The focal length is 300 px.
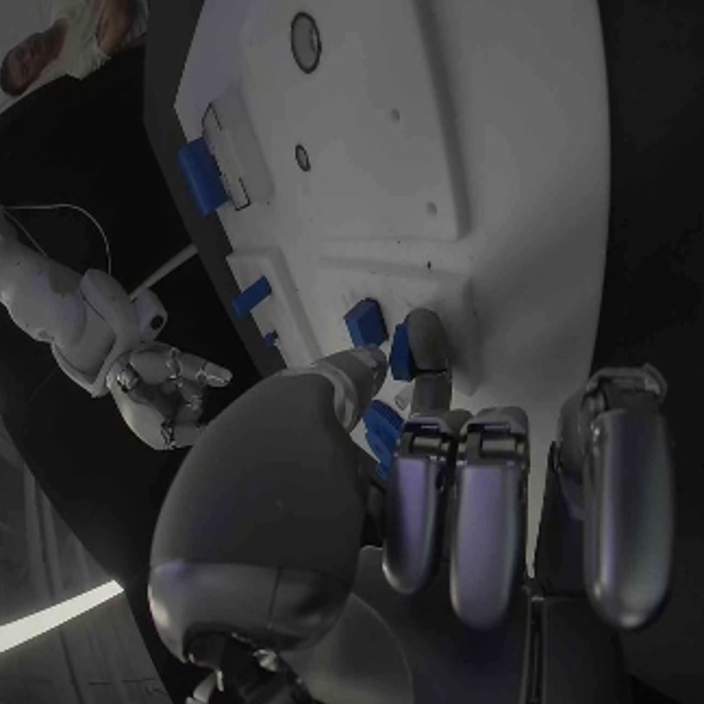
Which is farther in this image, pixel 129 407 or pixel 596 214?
pixel 129 407

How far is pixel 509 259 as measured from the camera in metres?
0.097

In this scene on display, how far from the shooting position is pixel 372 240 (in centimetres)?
15.2

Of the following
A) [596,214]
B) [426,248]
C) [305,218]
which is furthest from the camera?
[305,218]

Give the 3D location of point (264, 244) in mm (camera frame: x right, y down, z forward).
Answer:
(-83, -81, 266)

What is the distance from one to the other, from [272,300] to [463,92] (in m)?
0.240

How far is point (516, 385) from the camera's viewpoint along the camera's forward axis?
0.407ft

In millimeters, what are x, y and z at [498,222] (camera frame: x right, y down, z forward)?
(51, -38, 94)

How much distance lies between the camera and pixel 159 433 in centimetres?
29.7

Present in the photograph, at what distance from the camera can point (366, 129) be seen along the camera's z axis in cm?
11.1

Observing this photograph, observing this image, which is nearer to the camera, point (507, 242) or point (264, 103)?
point (507, 242)

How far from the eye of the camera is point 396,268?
0.147m

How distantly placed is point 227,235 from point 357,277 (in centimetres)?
25.3

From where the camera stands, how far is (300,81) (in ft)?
0.399

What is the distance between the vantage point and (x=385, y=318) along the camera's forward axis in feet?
0.552

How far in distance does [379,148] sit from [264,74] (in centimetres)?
8.6

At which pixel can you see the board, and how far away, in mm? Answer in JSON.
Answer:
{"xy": [394, 64], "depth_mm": 86}
